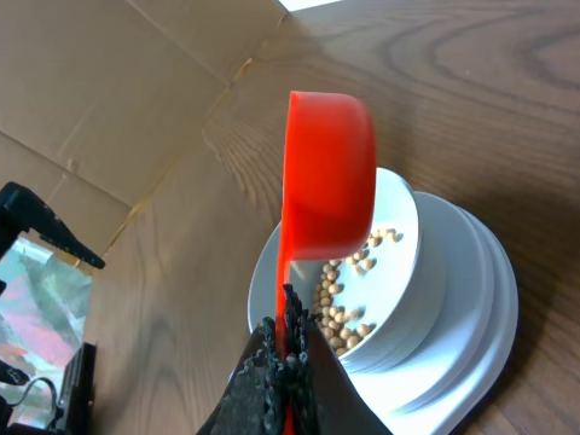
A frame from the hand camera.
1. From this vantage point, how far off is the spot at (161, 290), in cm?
Somewhere near 58.8 cm.
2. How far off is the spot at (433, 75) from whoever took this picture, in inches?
Close to 14.7 in.
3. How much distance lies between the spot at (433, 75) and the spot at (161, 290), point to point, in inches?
roughly 18.3 in
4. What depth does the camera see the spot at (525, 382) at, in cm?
I'd estimate 19.2 cm.
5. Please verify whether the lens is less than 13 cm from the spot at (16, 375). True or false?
False
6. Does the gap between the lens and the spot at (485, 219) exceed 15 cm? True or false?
True
